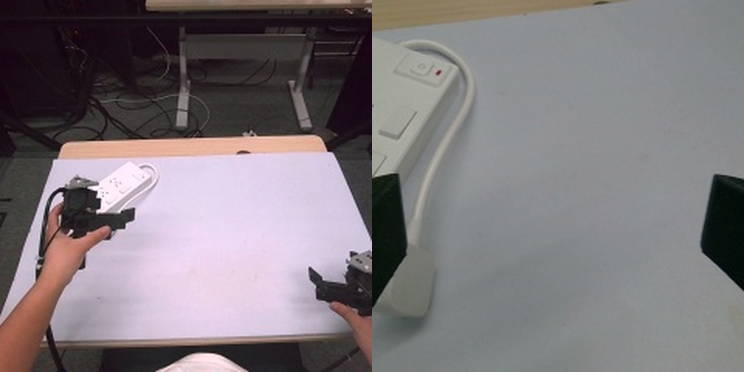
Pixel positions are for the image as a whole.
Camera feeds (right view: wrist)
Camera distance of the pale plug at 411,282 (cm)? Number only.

17.6

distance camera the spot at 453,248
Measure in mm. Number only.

216

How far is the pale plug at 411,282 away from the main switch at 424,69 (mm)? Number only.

169

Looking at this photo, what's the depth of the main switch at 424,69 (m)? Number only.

0.258

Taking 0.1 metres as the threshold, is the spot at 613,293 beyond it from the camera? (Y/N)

Y.

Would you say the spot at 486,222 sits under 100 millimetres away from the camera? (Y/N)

N.

